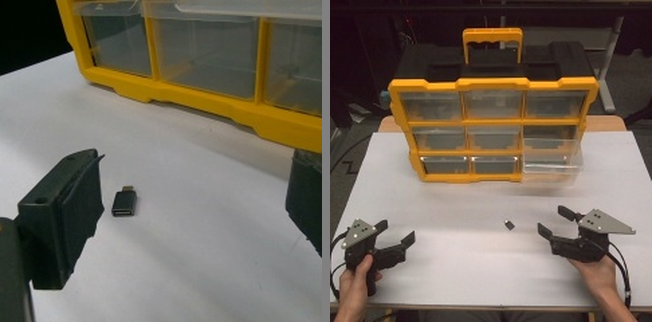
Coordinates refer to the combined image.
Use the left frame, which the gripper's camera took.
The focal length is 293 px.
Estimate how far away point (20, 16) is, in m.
0.724
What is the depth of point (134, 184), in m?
0.222
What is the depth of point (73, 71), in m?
0.460
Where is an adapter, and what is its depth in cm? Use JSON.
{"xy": [125, 201], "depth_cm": 19.8}
